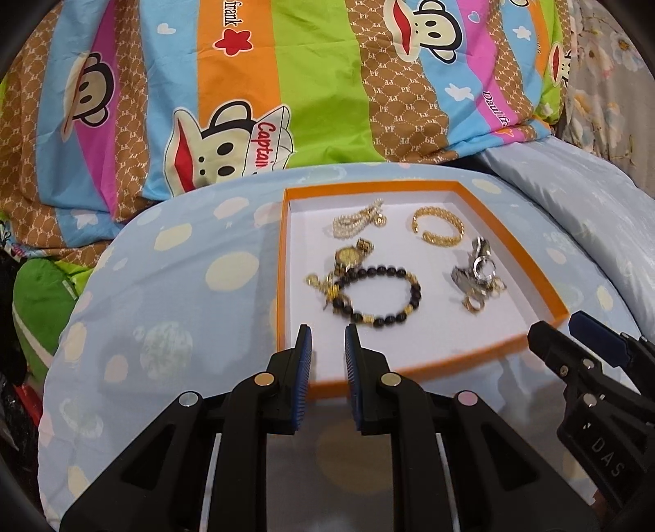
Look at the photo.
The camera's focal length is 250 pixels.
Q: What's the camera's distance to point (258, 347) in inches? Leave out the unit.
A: 6.3
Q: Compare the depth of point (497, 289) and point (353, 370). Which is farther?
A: point (497, 289)
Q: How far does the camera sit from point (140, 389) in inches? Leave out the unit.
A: 5.1
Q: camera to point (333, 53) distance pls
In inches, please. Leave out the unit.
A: 12.7
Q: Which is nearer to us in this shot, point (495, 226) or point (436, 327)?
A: point (436, 327)
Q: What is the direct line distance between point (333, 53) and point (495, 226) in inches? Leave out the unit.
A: 15.1
